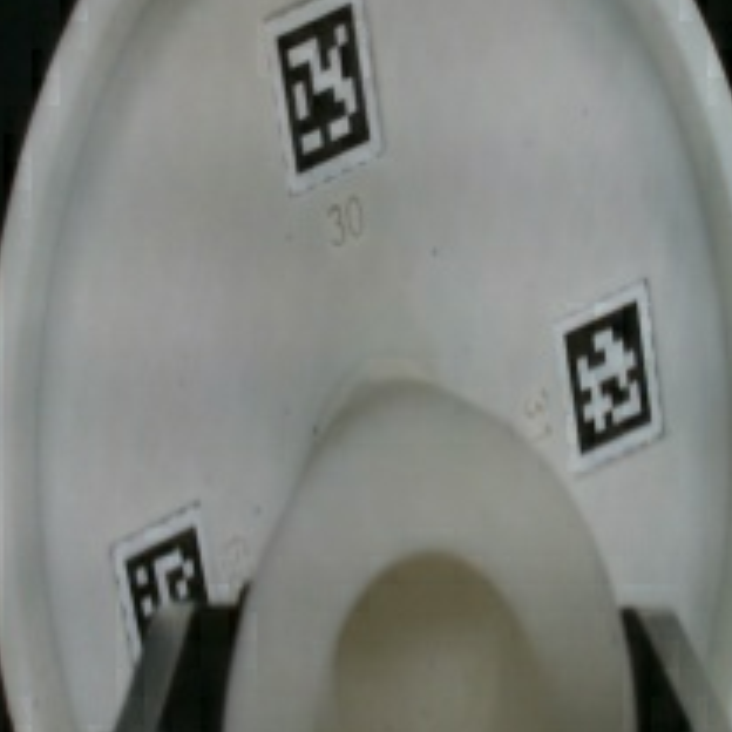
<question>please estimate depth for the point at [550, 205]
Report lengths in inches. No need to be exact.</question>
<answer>~6 inches.</answer>
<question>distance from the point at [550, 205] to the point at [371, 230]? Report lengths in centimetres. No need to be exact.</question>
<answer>~5 centimetres.</answer>
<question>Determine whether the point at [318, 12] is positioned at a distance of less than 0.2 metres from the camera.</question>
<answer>Yep.</answer>
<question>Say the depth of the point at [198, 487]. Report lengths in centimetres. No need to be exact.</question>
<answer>~16 centimetres.</answer>
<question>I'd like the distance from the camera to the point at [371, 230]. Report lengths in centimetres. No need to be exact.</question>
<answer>~15 centimetres.</answer>
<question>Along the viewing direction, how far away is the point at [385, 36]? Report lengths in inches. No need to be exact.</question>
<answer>~6 inches.</answer>
